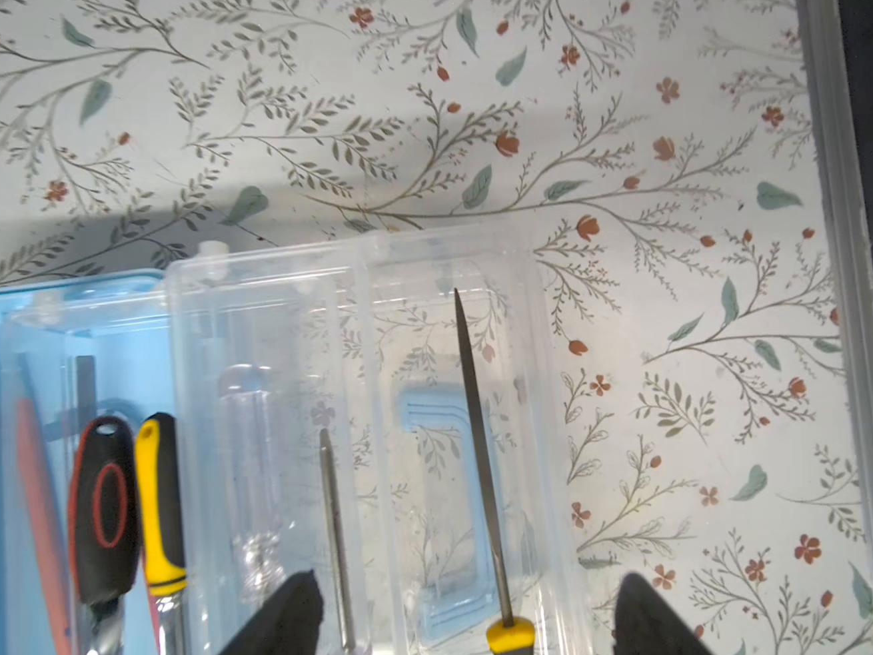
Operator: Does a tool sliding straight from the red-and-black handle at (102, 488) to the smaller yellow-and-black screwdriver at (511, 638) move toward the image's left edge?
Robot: No
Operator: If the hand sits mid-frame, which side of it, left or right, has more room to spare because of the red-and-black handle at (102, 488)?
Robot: Right
